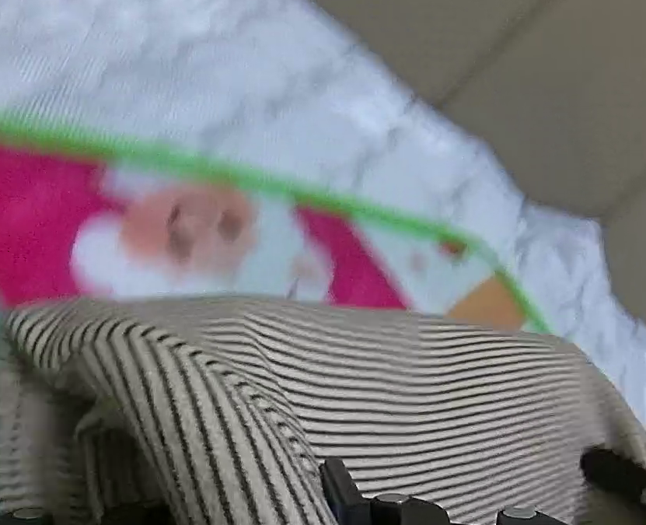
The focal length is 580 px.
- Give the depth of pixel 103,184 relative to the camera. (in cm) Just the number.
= 22.9
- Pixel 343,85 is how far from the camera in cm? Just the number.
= 42.4
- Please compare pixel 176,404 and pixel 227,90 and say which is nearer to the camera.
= pixel 176,404
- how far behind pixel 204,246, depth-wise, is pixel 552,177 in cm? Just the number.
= 25.6
